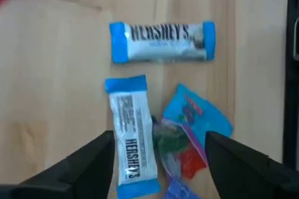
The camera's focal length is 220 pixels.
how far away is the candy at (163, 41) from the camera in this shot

17.4 cm.

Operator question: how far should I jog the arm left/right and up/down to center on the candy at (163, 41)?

0.8 cm to the right; 4.3 cm up.

